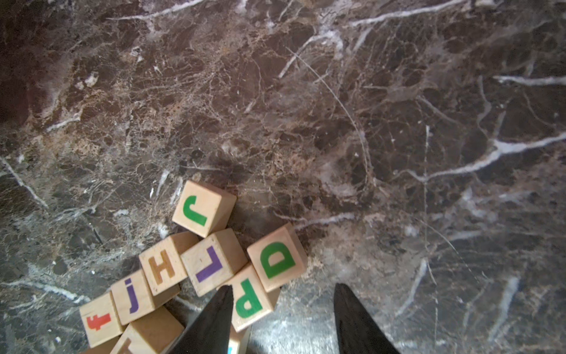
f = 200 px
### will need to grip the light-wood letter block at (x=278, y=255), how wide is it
About 3.3 centimeters.

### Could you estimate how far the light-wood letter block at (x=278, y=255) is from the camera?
About 12.7 centimeters.

